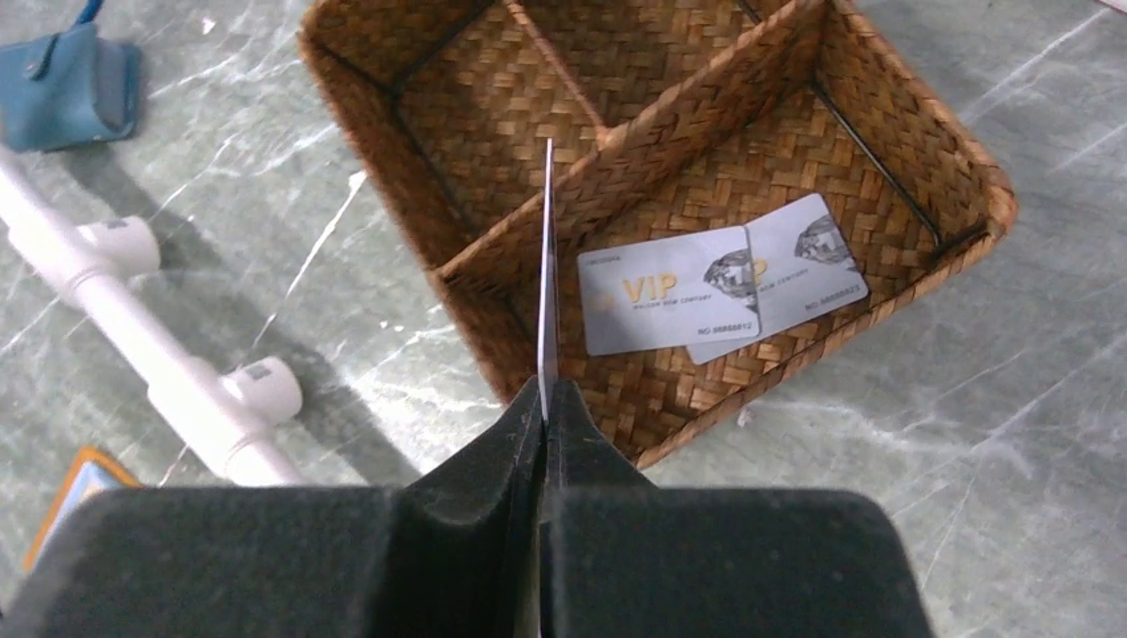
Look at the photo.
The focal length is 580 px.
is the thin pale card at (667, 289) more than 0.03 metres across
A) No
B) Yes
-> B
In the wrist camera's frame, what's the left/right, up/down and forward/back translation from the thin pale card at (667, 289) to the woven basket at (722, 106)?
A) 0.017 metres right, 0.076 metres up and 0.041 metres back
B) 0.017 metres right, 0.076 metres down and 0.041 metres back
-> A
